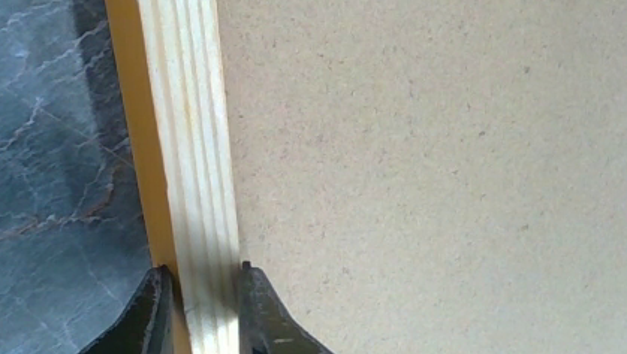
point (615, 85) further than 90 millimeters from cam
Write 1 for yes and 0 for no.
1
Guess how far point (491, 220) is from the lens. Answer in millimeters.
217 millimeters
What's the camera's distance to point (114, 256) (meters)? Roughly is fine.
0.14 meters
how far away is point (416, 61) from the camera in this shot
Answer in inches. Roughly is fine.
7 inches
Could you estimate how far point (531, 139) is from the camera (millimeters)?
212 millimeters
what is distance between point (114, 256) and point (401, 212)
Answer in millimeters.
84 millimeters
